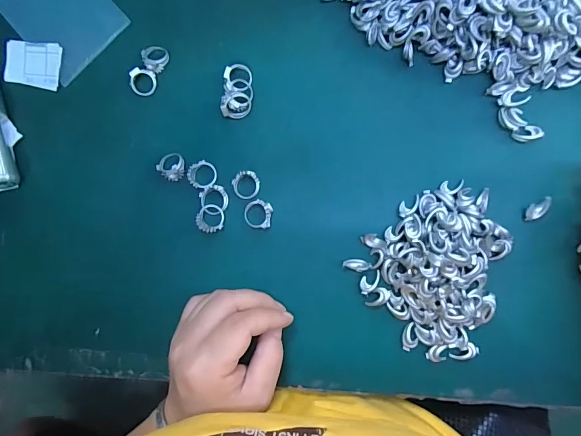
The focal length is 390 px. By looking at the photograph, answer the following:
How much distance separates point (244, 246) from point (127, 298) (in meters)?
0.11

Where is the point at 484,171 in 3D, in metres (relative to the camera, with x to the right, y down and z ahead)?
(0.144, -0.034, 0.291)

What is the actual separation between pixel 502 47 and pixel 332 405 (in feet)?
0.94

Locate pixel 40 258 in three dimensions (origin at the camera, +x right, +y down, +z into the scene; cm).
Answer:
(-21.6, 3.5, 33.6)

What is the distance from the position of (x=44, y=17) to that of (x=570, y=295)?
47.6 centimetres

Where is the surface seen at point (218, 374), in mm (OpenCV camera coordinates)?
(-45, 98, 244)

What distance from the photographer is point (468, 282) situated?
10.86 inches

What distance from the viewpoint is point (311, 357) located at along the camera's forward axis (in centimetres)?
29.7

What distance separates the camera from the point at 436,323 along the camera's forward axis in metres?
0.28

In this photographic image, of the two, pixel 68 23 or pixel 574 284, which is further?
pixel 68 23

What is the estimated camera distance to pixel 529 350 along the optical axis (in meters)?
0.28

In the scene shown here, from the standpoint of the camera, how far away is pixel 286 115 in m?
0.31

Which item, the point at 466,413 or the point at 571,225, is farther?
the point at 466,413

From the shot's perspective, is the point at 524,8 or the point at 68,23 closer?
the point at 524,8

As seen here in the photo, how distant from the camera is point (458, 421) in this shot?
31.2 centimetres

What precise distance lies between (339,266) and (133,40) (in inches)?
10.02

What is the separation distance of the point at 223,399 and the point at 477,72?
0.29 meters

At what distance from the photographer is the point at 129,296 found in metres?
0.32

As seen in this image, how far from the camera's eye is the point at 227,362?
0.25m

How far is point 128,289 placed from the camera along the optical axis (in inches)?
12.78

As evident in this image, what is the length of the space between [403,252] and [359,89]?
13.2 centimetres
